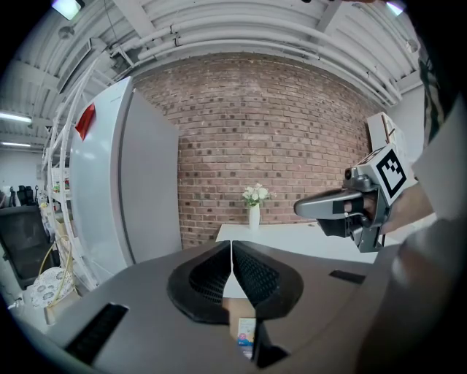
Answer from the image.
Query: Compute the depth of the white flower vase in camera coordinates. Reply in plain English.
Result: Around 786 mm.
